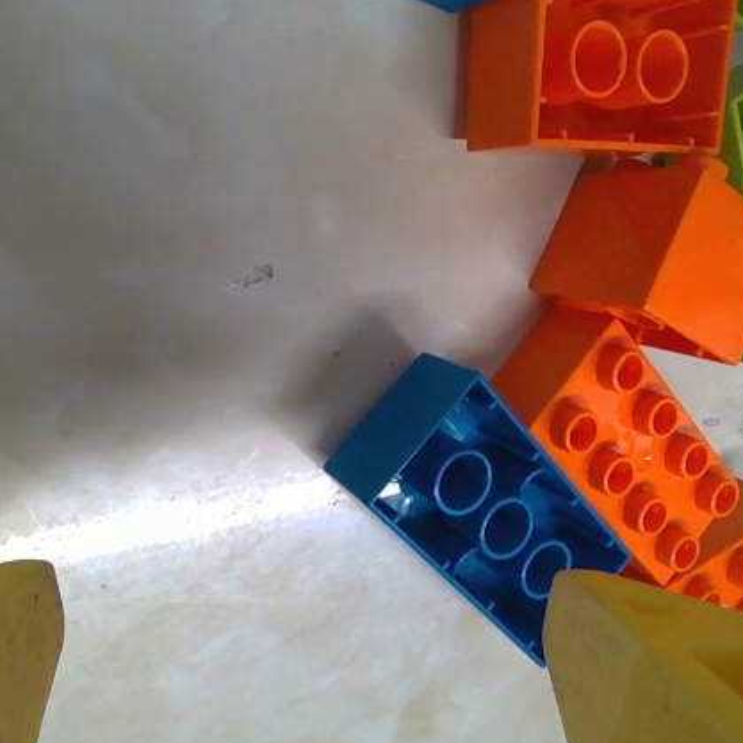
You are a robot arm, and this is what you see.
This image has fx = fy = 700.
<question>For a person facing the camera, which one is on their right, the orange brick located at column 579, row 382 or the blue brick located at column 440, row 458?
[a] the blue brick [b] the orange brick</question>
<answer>a</answer>
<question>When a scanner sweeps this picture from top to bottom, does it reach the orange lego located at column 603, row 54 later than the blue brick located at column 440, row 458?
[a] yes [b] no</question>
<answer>b</answer>
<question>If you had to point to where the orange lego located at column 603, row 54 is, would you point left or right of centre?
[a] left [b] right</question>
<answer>b</answer>
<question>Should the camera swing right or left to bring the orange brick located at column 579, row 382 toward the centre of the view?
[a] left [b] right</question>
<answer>b</answer>
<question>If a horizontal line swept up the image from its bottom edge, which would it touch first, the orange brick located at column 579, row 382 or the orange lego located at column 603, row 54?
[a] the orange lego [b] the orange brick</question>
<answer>b</answer>
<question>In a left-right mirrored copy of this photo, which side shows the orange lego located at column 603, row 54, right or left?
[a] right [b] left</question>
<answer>b</answer>
